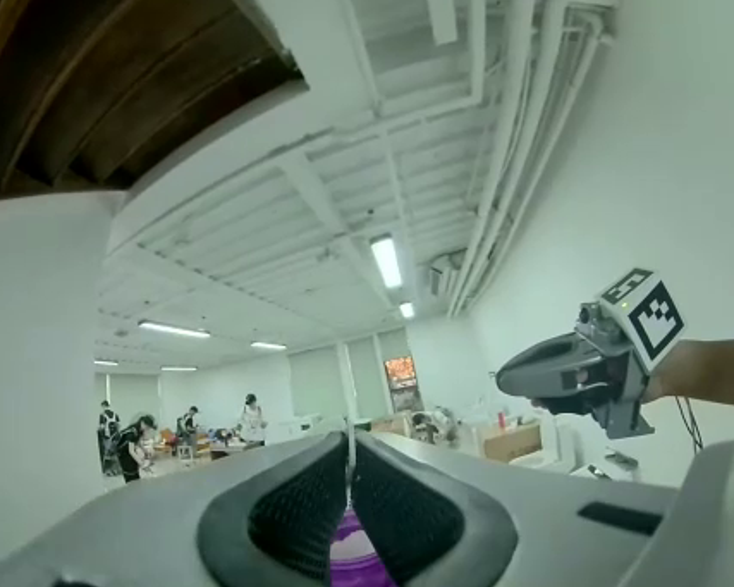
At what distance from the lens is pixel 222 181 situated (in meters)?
1.24

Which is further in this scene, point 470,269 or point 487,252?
point 470,269

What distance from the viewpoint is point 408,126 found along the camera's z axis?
147.0 cm

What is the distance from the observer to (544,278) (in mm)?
2225

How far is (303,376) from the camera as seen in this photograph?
5.32m

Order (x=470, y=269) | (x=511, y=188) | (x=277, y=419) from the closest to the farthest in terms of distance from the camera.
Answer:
(x=511, y=188) → (x=470, y=269) → (x=277, y=419)

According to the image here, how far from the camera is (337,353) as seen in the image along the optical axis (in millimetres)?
5315

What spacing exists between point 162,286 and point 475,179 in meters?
3.38

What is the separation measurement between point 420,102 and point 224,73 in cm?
85.8

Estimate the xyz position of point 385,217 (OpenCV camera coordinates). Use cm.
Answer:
(17.3, -67.2, 226.7)

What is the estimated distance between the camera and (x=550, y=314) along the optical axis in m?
2.21

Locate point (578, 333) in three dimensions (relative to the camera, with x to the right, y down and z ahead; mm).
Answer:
(239, 42, 252)

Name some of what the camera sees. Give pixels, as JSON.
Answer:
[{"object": "scoop handle", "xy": [349, 455]}]

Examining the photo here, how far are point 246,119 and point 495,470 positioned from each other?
1.38 metres

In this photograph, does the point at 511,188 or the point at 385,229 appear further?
the point at 385,229

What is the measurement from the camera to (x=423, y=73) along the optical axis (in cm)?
109.7

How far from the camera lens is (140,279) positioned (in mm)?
2183

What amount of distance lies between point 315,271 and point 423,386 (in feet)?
10.56
